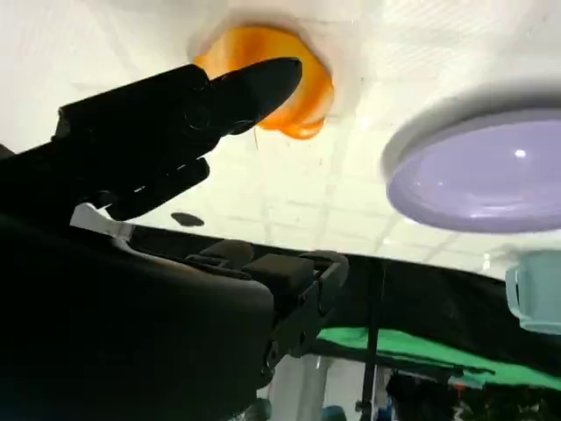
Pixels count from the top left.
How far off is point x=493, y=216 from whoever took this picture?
approx. 14.0 inches

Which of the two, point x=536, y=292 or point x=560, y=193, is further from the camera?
point x=536, y=292

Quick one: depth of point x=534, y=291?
approx. 17.2 inches

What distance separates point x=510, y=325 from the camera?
approx. 33.9 inches

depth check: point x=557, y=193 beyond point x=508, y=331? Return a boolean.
false

